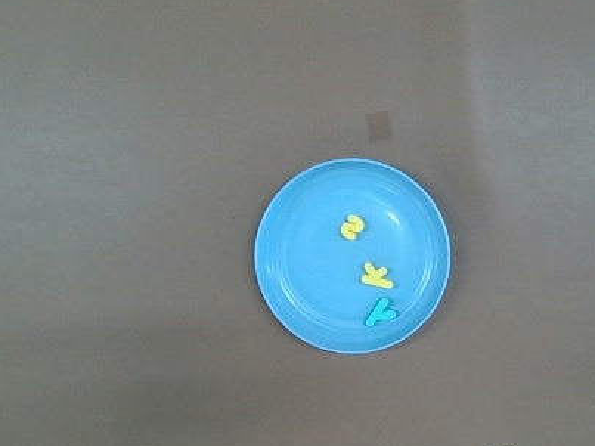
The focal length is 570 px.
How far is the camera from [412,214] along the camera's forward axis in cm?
57.8

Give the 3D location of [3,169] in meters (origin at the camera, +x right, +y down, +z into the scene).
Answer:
(-0.312, -0.057, 0.648)

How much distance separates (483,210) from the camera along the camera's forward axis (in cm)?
57.8

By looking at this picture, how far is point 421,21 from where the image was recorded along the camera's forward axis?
58.3cm

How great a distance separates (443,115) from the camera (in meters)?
0.582

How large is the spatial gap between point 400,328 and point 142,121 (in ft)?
1.135

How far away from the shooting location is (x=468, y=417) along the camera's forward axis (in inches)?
22.96

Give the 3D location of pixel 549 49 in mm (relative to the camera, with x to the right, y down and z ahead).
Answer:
(257, -177, 565)

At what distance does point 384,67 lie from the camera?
0.589 m

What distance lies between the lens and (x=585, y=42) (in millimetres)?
560

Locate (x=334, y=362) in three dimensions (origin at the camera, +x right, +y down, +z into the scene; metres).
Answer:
(0.040, 0.148, 0.602)

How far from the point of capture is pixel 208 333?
2.035 ft

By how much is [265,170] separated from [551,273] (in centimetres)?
31.8

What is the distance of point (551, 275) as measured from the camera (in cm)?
56.9

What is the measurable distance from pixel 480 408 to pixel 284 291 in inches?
9.52

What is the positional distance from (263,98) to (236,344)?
0.261m

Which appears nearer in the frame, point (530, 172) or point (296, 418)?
point (530, 172)

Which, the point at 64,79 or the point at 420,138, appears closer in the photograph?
the point at 420,138

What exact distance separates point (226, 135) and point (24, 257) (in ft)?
0.845

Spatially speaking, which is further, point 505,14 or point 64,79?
point 64,79

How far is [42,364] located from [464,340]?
1.503 feet
